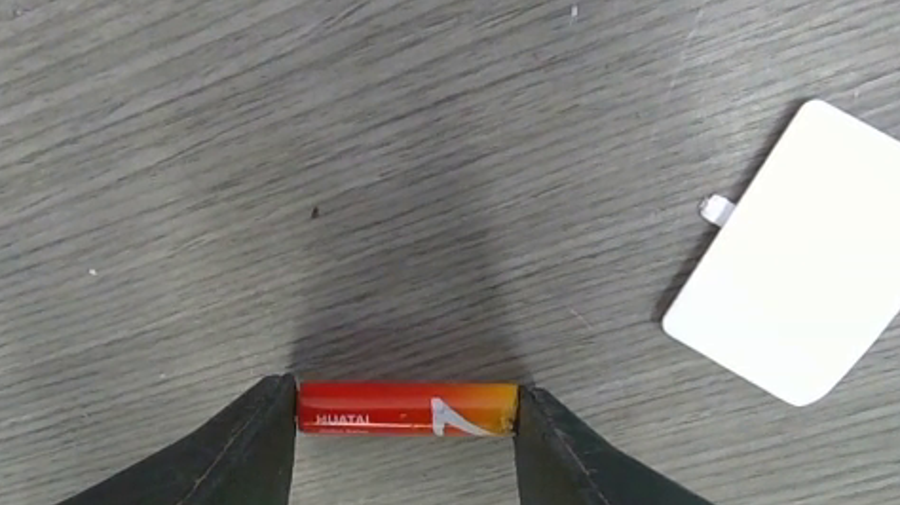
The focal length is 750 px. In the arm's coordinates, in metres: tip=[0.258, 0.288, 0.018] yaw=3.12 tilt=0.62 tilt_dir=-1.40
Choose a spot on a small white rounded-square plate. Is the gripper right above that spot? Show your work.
Small white rounded-square plate: pixel (845, 219)
Going straight down, the gripper lands at: (403, 404)
Error right in the image ≈ 0.079 m
Error up in the image ≈ 0.039 m
Image right, in the arm's axes = (cos(yaw), sin(yaw)) = (cos(3.12), sin(3.12)) = (-1.000, 0.022)
Image up, in the arm's axes = (-sin(yaw), cos(yaw)) = (-0.022, -1.000)
Move = error right × image right + error up × image up = 0.079 × (-1.000, 0.022) + 0.039 × (-0.022, -1.000) = (-0.080, -0.037) m
Target = tip + move = (0.258, 0.288) + (-0.080, -0.037) = (0.178, 0.251) m
Distance to move = √((-0.080)² + (-0.037)²) = 0.088 m
Lined up (within 0.02 m)? 0.088 ≥ 0.02, so no
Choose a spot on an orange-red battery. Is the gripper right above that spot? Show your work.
Orange-red battery: pixel (331, 409)
Going straight down, the gripper lands at: (403, 404)
Error right in the image ≈ -0.012 m
Error up in the image ≈ 0.001 m
Image right, in the arm's axes = (cos(yaw), sin(yaw)) = (cos(3.12), sin(3.12)) = (-1.000, 0.022)
Image up, in the arm's axes = (-sin(yaw), cos(yaw)) = (-0.022, -1.000)
Move = error right × image right + error up × image up = -0.012 × (-1.000, 0.022) + 0.001 × (-0.022, -1.000) = (0.012, -0.001) m
Target = tip + move = (0.258, 0.288) + (0.012, -0.001) = (0.270, 0.287) m
Distance to move = √(0.012² + (-0.001)²) = 0.012 m
Lined up (within 0.02 m)? 0.012 < 0.02, so yes
